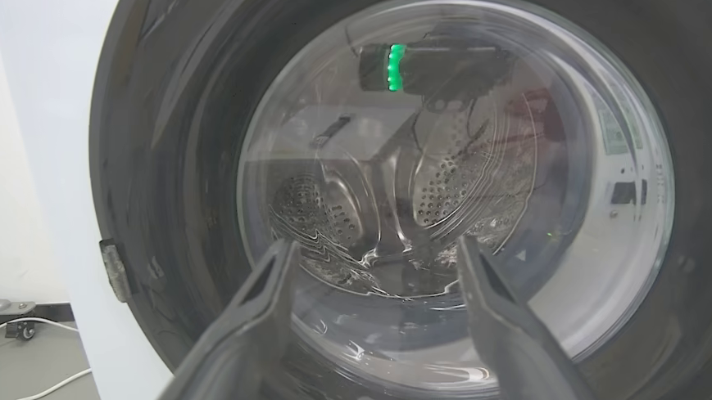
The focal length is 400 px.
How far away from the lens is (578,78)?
0.34m

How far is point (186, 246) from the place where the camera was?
0.32 metres

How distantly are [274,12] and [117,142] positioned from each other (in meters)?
0.14

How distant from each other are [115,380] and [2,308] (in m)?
0.84

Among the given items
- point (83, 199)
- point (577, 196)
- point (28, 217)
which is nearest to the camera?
point (83, 199)

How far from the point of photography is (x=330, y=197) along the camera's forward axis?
1.265ft

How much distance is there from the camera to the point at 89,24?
289mm

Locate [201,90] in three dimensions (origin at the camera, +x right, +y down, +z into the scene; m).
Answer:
(-0.105, -0.075, 0.290)

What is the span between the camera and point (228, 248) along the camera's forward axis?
0.35 m

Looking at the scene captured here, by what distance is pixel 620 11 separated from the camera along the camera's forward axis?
0.907ft

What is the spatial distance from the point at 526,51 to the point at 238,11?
8.61 inches

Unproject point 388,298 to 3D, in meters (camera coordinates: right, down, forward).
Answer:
(0.035, 0.106, 0.423)

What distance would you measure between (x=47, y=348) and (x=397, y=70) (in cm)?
103.1

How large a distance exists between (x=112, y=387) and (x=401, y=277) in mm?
296

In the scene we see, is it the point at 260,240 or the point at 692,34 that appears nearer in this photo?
the point at 692,34

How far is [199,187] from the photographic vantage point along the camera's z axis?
1.049 feet

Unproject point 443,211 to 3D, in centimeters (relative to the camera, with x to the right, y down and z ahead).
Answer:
(8.7, 1.2, 39.8)

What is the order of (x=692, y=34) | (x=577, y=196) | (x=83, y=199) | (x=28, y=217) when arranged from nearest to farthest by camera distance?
(x=692, y=34) → (x=83, y=199) → (x=577, y=196) → (x=28, y=217)

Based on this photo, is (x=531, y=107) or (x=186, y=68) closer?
(x=186, y=68)

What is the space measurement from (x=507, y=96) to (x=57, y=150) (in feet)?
1.17

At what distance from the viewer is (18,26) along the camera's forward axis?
11.24 inches

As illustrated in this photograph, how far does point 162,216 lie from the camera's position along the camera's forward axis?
0.31 m
